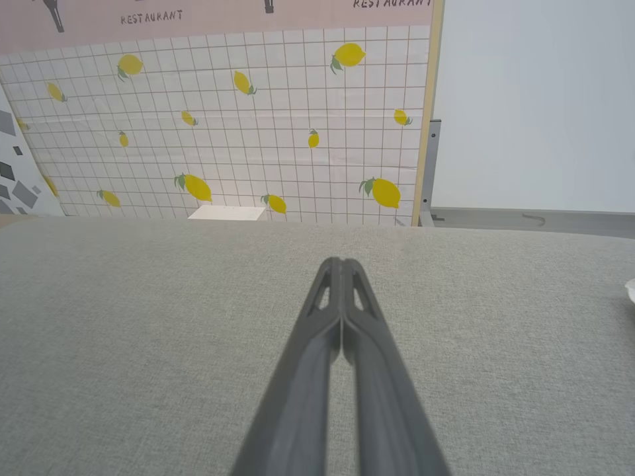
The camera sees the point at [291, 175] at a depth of 95.7 cm.
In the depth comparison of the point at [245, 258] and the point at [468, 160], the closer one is the point at [245, 258].
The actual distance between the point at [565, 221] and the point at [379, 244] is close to 96.8 cm.
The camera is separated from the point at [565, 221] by 102.9 cm.
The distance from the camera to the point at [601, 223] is 100.7 cm.
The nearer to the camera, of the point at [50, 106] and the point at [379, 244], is the point at [379, 244].
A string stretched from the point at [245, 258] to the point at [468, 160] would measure 85.9 cm.
